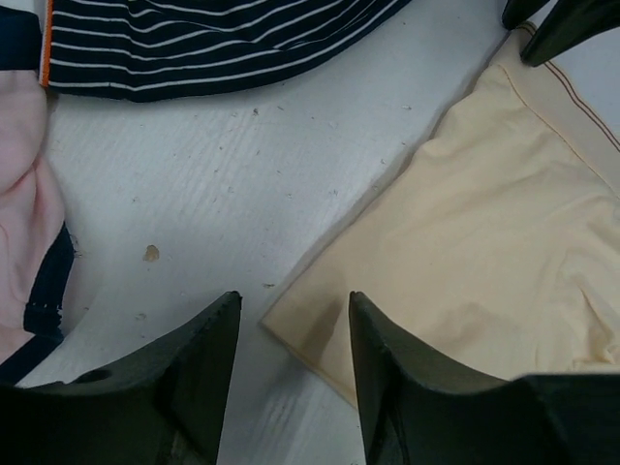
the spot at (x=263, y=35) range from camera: 15.2 centimetres.
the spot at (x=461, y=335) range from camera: 18.4 centimetres.
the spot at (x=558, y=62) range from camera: 21.2 centimetres.
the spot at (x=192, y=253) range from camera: 14.8 centimetres.
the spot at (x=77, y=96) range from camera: 13.8 centimetres.
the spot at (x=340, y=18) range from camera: 16.5 centimetres.
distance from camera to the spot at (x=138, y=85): 13.7 centimetres.
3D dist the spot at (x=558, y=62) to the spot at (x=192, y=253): 22.3 centimetres.
